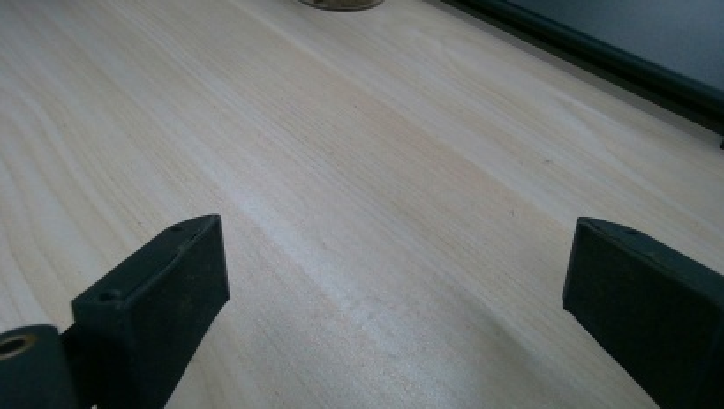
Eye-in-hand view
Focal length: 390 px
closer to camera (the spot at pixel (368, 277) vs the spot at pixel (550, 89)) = spot at pixel (368, 277)
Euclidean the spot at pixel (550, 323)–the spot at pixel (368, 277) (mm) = 57
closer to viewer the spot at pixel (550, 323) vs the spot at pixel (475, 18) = spot at pixel (550, 323)
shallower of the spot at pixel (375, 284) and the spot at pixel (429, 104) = spot at pixel (375, 284)
